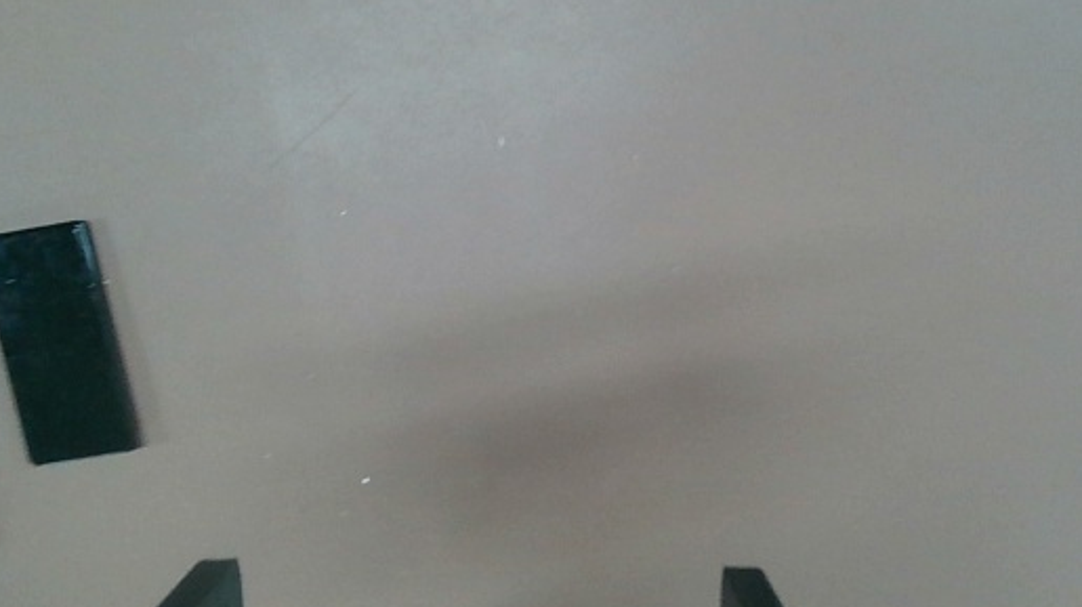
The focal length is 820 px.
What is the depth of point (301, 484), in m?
0.565
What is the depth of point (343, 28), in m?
0.520
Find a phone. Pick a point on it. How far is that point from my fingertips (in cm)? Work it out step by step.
Where the fingertips would meet: pixel (489, 584), depth ≈ 16.4 cm
Phone: pixel (40, 274), depth ≈ 52.7 cm
Ahead = object depth − fingertip depth = 52.7 − 16.4 = 36.3 cm
Right of the fingertips ≈ -31.7 cm
Down from the fingertips ≈ -6.9 cm
Total distance = √(ahead² + right² + down²) = √(36.3² + (-31.7)² + (-6.9)²) = 48.7 cm
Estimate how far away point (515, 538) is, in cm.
57.8
